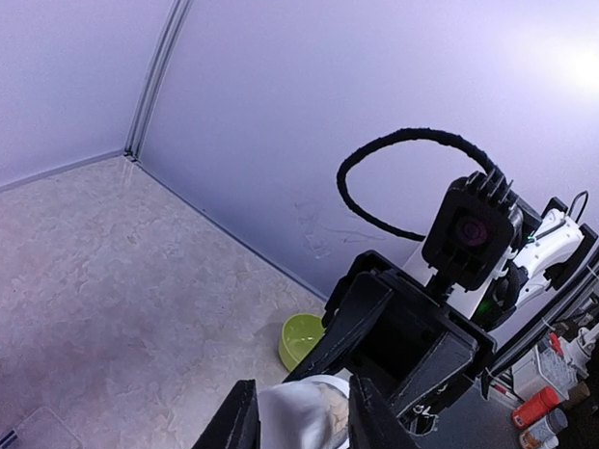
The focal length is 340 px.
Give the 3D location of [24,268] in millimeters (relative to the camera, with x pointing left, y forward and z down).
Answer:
(400, 381, 64)

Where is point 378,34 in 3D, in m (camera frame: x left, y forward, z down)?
(-0.141, 0.533, -0.340)

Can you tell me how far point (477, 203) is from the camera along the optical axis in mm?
124

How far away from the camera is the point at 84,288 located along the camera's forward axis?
1.373 ft

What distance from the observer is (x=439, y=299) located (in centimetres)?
17.6

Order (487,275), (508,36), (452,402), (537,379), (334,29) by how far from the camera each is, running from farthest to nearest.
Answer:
(537,379) → (334,29) → (508,36) → (452,402) → (487,275)

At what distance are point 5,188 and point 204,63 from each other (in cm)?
48.7

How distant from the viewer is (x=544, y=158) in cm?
49.6

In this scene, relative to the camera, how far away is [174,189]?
2.653ft

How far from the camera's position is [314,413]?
9.4 cm

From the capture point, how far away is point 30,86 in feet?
1.406

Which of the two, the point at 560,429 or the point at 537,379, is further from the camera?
the point at 537,379

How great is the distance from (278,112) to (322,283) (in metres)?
0.378

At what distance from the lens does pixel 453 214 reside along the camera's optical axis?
0.134 metres

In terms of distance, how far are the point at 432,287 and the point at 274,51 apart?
23.04 inches

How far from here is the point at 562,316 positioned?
0.535 metres

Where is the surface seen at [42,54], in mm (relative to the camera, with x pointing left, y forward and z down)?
(438, 414, -290)

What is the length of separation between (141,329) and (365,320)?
37.7 centimetres

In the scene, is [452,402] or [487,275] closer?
[487,275]

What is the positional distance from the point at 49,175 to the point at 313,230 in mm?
565

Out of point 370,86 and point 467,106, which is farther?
point 370,86

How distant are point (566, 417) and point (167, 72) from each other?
1.256 m

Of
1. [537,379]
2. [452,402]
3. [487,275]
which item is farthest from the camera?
[537,379]
